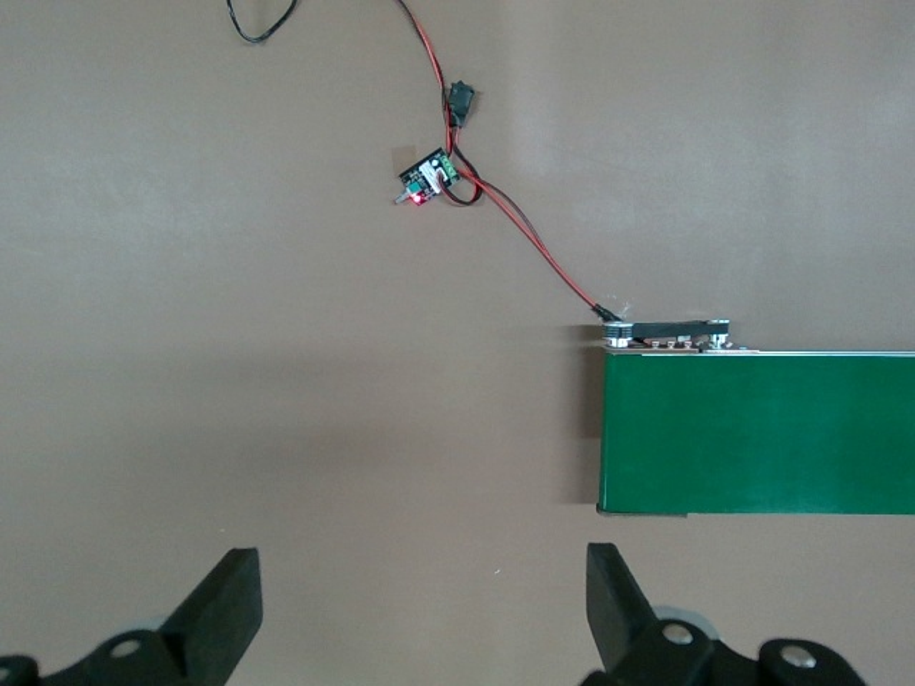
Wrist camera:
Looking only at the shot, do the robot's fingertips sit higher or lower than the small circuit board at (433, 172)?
Lower

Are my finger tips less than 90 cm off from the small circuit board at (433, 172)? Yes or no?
Yes

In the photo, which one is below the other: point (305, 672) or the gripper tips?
Point (305, 672)

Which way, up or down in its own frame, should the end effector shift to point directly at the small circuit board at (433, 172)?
Up

